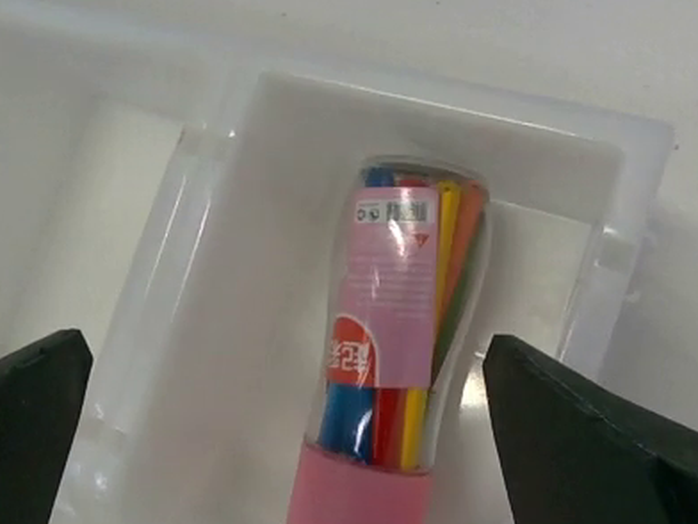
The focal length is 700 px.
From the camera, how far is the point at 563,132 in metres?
0.176

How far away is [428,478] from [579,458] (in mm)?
118

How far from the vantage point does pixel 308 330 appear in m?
0.257

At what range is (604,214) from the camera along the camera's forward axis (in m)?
0.173

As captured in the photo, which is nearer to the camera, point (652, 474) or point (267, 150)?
point (652, 474)

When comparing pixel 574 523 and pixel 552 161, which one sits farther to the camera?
pixel 552 161

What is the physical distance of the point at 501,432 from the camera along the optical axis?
5.49 inches

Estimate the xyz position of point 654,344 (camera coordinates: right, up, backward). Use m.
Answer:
(0.099, -0.027, -0.233)

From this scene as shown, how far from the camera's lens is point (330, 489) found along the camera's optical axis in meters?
0.212

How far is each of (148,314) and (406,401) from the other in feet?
0.260

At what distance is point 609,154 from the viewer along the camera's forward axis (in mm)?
174

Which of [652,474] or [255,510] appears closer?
[652,474]

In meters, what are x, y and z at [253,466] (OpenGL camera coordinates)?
(-0.035, -0.074, -0.253)

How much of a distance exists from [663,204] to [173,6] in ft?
0.715

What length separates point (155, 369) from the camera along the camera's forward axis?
0.192m

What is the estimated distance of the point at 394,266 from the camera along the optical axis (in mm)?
215

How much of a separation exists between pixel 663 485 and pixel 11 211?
0.871ft

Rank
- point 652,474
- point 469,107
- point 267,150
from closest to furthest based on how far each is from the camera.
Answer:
point 652,474, point 469,107, point 267,150

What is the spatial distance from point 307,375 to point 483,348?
6.3 centimetres

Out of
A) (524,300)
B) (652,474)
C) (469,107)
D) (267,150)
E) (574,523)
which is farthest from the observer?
(524,300)

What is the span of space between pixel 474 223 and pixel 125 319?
10.6 cm

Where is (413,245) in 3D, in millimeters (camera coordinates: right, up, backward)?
(19, 5, -213)

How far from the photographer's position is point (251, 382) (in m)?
0.245
